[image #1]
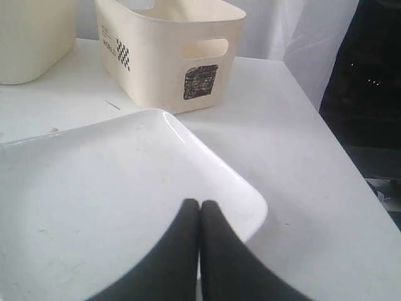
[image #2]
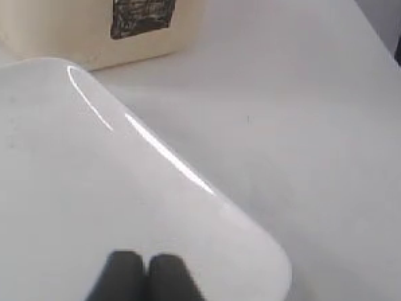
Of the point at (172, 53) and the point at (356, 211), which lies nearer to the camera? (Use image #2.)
The point at (356, 211), it seems.

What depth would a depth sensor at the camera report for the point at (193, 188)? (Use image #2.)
Somewhere near 38.8 centimeters.

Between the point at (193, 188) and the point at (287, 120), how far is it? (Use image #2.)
It comes to 12.3 centimeters.

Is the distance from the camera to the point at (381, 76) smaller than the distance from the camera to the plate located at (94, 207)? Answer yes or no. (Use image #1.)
no

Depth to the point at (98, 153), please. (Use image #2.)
Around 40.6 centimeters.

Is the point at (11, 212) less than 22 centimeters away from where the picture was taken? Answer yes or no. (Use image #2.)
no

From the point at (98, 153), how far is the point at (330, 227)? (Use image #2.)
Close to 14.4 centimeters.

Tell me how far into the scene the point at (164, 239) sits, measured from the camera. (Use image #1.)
It's roughly 8.7 centimeters from the lens.

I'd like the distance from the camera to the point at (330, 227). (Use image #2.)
39.7 centimeters from the camera.

